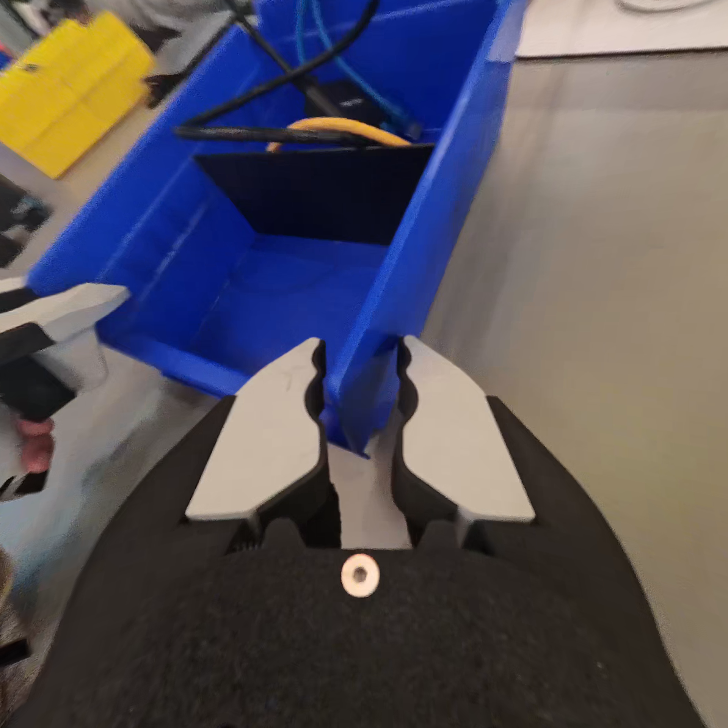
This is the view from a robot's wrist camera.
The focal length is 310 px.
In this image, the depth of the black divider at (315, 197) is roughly 21.3 cm.
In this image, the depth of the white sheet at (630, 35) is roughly 24.1 cm.
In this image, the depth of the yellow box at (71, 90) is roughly 50.8 cm.
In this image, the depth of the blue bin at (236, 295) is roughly 26.6 cm.
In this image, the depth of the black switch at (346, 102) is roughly 25.0 cm.
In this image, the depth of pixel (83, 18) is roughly 66.1 cm.
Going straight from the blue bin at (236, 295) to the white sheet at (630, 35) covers 37.9 cm.
